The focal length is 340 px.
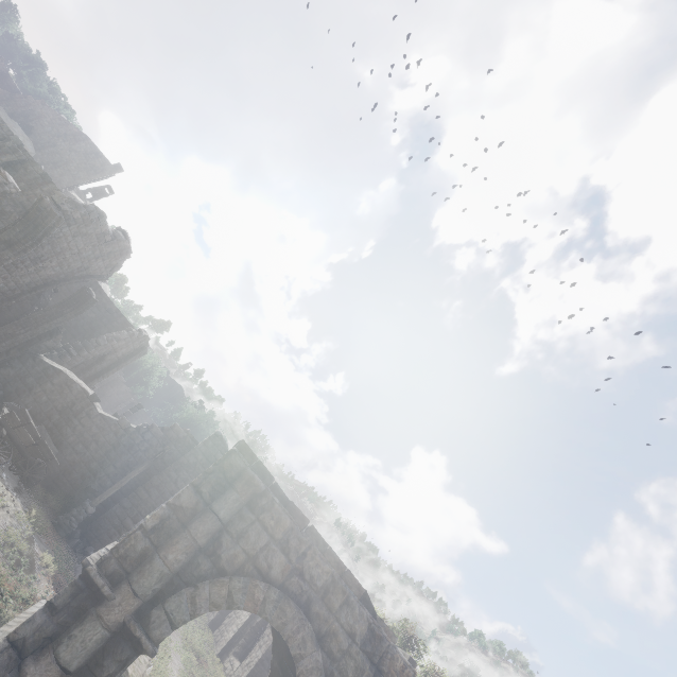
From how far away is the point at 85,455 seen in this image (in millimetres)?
15962

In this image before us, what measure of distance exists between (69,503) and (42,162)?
177 ft

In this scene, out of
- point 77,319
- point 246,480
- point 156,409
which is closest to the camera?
point 246,480

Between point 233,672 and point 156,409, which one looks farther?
point 156,409

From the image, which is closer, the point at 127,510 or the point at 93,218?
the point at 93,218

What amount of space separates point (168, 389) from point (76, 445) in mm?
44731

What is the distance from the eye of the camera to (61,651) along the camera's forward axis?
20.0 feet

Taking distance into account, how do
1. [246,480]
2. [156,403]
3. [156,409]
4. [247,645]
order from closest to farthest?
1. [246,480]
2. [247,645]
3. [156,409]
4. [156,403]

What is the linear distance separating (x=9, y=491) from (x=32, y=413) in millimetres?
5490

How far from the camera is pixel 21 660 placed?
19.9ft

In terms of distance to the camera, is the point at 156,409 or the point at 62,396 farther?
the point at 156,409

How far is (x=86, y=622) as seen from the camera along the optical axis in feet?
21.0

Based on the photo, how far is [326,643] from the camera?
7811 millimetres

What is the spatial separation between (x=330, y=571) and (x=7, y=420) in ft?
42.8

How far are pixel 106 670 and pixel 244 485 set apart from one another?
388 cm

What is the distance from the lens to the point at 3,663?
19.4 feet

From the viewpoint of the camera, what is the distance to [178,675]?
14052 millimetres

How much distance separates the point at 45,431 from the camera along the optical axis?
14634 millimetres

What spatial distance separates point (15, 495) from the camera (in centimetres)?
1169

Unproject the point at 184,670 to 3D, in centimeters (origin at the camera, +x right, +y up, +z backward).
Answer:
(-688, -1472, -1502)

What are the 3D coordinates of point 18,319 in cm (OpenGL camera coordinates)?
(-1500, 85, -1584)

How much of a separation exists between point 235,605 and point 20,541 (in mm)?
7643

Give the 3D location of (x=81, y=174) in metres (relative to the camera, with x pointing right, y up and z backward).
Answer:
(-38.28, 24.25, -50.27)
